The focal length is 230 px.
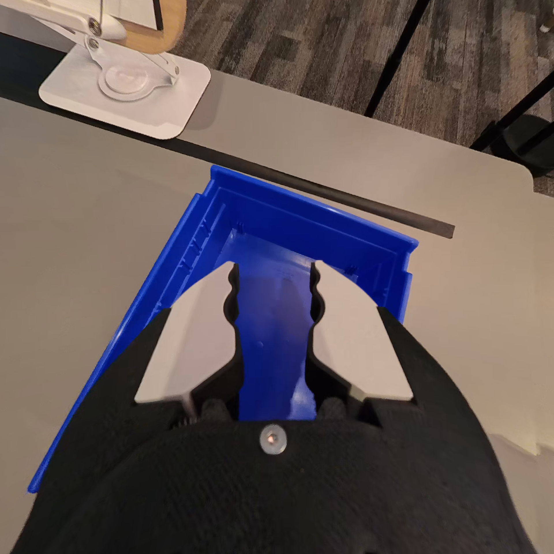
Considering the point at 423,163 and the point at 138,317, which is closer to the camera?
the point at 138,317

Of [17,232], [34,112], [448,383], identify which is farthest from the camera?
[34,112]

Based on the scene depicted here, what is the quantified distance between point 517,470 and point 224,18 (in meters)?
2.347

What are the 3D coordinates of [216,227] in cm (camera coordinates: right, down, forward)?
(-7.0, -5.7, 27.0)

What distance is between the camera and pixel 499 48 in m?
1.602

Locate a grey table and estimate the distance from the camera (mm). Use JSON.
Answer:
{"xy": [75, 239], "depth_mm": 301}

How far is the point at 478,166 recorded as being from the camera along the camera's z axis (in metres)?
0.382

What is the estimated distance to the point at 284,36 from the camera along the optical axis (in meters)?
1.494

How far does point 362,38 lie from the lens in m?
1.537

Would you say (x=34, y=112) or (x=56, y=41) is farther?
(x=56, y=41)

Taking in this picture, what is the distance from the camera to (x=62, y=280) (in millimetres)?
286

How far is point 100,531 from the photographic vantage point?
0.127 feet

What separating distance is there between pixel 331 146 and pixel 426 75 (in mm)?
1772

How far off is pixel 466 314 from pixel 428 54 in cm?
208.7

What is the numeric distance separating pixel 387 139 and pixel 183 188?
0.336m

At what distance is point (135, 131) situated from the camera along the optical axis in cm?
35.2

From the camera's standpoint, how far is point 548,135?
1210mm

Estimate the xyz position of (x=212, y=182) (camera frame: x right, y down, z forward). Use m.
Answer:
(-0.064, -0.095, 0.232)
